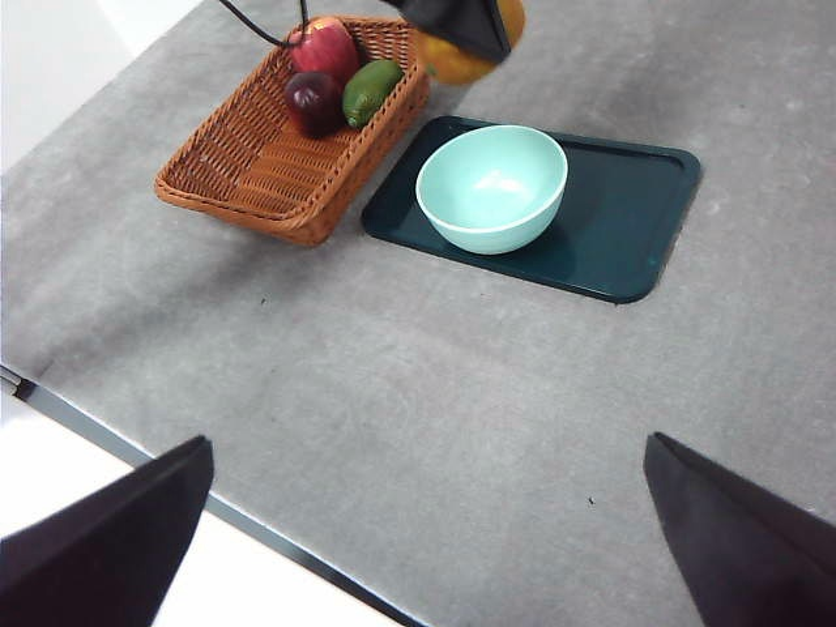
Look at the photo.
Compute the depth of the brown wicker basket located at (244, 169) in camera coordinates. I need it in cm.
Maybe 62.2 cm.

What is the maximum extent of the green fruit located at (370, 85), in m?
Roughly 0.073 m at its longest.

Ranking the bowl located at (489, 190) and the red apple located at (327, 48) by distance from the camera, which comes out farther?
That would be the red apple.

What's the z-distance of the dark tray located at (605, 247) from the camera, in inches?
That's 18.5 in.

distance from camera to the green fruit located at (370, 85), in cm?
57.1 cm, roughly.

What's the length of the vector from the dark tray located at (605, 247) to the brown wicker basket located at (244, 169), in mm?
I'd say 381 mm.

